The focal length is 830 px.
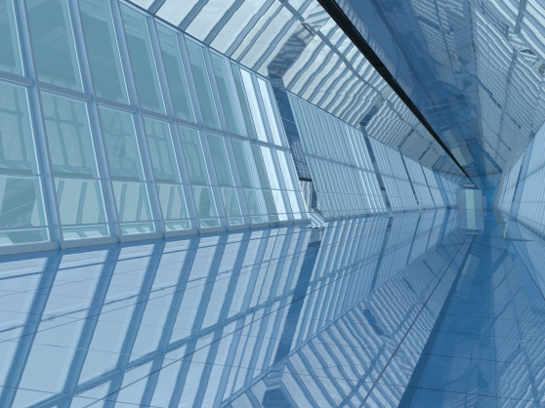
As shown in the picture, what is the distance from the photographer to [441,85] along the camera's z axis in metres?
22.8

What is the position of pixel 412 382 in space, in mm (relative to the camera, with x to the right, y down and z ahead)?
(666, 802, 4642)

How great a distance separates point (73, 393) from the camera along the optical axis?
12.9ft

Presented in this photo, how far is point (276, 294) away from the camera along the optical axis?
26.3 ft

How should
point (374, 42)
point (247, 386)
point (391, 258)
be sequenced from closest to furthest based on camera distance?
1. point (247, 386)
2. point (391, 258)
3. point (374, 42)

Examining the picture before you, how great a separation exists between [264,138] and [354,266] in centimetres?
1287

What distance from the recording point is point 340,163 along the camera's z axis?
39183 millimetres

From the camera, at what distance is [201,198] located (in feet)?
116

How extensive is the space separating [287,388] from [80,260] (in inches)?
254

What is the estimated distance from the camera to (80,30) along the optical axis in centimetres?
1398

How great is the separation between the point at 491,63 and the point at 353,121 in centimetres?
2174

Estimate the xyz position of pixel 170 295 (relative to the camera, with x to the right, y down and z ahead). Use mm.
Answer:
(-858, 718, 7499)

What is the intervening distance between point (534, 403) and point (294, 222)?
64.1 feet

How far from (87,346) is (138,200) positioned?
29199 mm

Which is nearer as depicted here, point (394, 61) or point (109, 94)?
point (394, 61)

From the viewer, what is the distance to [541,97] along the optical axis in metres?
22.3

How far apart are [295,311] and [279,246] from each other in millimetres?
7988

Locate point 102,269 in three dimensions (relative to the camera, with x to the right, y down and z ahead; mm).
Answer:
(-1793, 666, 9305)

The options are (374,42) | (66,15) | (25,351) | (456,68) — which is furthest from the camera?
(66,15)

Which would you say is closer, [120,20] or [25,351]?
[25,351]

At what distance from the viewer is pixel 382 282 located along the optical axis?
9632 millimetres

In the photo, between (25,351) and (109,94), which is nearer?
(25,351)

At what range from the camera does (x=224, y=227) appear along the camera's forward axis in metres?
19.5
